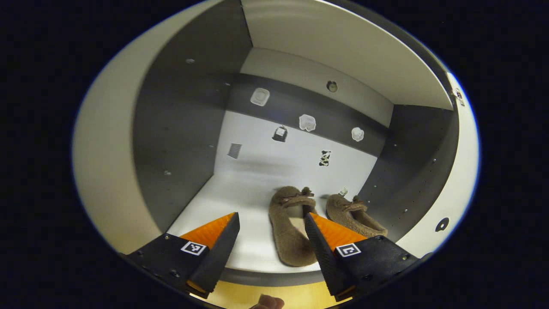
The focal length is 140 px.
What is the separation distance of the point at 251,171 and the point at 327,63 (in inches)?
15.50

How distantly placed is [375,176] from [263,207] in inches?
14.03

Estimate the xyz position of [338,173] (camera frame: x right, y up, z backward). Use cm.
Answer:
(19.4, -5.4, -37.6)

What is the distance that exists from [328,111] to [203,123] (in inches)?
11.24

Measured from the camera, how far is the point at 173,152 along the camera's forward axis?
0.147m

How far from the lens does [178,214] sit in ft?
0.598

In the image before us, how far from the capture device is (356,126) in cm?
31.9

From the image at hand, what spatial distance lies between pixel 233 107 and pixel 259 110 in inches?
2.55

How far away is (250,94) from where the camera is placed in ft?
0.958

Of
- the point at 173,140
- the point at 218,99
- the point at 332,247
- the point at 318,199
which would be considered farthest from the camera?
the point at 318,199

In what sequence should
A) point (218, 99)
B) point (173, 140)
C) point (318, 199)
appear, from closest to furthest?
1. point (173, 140)
2. point (218, 99)
3. point (318, 199)

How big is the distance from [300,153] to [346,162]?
0.146m

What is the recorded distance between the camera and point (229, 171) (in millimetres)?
373

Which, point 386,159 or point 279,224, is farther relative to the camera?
point 386,159

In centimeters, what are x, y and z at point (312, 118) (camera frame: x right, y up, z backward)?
(9.6, 10.9, -31.5)

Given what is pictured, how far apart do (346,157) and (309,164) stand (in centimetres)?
11.2

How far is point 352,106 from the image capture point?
0.976 feet

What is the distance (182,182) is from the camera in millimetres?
190

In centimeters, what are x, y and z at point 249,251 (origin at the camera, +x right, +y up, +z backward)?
(-3.8, -16.9, -16.6)

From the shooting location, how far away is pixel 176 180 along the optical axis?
168 millimetres

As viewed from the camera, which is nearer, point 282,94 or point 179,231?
point 179,231

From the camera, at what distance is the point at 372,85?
26.0 centimetres

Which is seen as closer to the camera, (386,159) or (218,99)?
(218,99)
